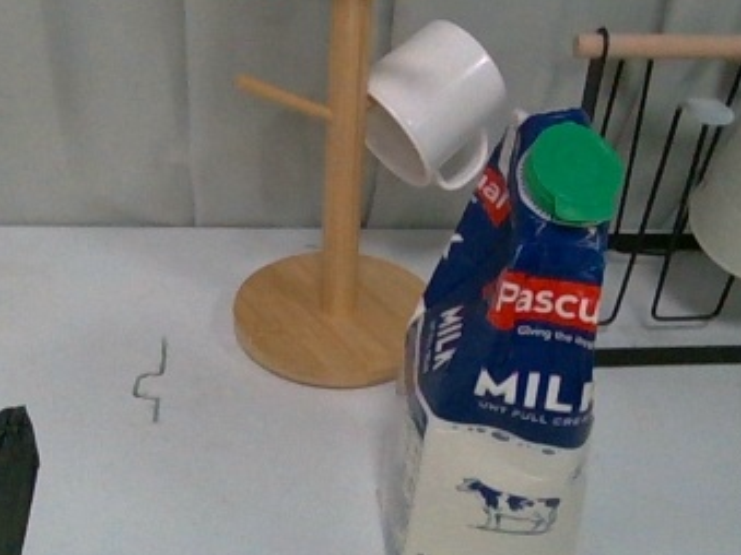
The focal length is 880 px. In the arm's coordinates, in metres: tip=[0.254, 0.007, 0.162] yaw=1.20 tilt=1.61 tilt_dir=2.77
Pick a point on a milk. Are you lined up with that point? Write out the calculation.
Milk: at (499, 355)
Going straight down, the gripper lands: below the image
Offset right in the image ≈ 0.062 m
Offset up in the image ≈ 0.157 m
Image right, in the arm's axes = (cos(yaw), sin(yaw)) = (cos(1.20), sin(1.20)) = (0.362, 0.932)
Image up, in the arm's axes = (-sin(yaw), cos(yaw)) = (-0.932, 0.362)
Move = offset right · image right + offset up · image up = 0.062 · (0.362, 0.932) + 0.157 · (-0.932, 0.362) = (-0.124, 0.115) m
Goal = tip + move = (0.254, 0.007) + (-0.124, 0.115) = (0.130, 0.122) m
Length of the move = √((-0.124)² + 0.115²) = 0.169 m
Lined up (within 0.02 m)? 0.169 ≥ 0.02, so no
